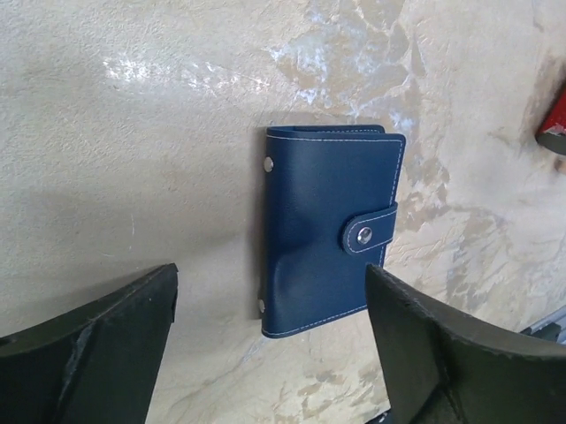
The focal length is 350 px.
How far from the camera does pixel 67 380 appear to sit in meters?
0.073

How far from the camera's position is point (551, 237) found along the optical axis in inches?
14.85

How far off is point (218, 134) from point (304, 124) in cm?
4.3

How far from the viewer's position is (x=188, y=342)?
0.548 feet

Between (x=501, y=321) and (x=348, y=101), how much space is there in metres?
0.336

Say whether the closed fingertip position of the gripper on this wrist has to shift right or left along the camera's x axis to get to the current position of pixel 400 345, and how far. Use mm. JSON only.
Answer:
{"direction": "right", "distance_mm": 42}

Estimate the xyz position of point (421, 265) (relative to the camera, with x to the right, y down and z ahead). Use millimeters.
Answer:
(98, 38, 254)

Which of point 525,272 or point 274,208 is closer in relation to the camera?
point 274,208

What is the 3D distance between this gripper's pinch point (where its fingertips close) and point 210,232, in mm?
32

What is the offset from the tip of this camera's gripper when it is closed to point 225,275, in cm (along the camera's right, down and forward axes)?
(-2.2, 0.5, 1.8)

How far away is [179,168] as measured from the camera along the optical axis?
139 mm

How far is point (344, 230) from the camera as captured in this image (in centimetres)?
17.2

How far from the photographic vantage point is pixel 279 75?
0.150 metres

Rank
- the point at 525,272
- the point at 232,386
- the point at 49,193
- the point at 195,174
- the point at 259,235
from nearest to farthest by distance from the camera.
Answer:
the point at 49,193 < the point at 195,174 < the point at 259,235 < the point at 232,386 < the point at 525,272

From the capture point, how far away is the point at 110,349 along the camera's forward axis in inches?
3.56

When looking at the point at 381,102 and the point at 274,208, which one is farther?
the point at 381,102

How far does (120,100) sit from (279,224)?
8.0cm

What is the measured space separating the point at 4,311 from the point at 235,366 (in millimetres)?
109

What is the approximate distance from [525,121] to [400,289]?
244 mm

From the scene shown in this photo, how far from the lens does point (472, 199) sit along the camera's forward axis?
264 mm

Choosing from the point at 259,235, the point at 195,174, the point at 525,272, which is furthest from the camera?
the point at 525,272

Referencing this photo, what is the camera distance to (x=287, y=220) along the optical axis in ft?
0.513

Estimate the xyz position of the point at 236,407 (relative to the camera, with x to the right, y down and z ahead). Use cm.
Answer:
(-3.0, 11.2, 19.8)

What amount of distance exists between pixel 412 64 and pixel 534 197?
0.223m

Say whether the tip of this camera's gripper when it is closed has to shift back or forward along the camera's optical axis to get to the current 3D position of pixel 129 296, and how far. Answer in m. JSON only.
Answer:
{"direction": "back", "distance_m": 0.044}

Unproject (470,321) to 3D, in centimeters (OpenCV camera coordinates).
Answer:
(4.6, 2.7, 8.7)
